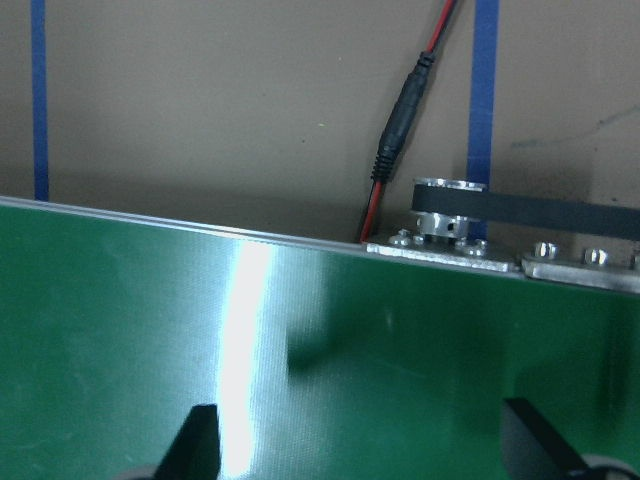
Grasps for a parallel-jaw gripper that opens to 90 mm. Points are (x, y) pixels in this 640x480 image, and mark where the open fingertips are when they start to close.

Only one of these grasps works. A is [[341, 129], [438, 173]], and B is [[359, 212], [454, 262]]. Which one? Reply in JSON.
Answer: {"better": "A", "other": "slips"}

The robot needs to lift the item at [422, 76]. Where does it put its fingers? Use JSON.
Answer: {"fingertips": [[358, 134], [424, 159]]}

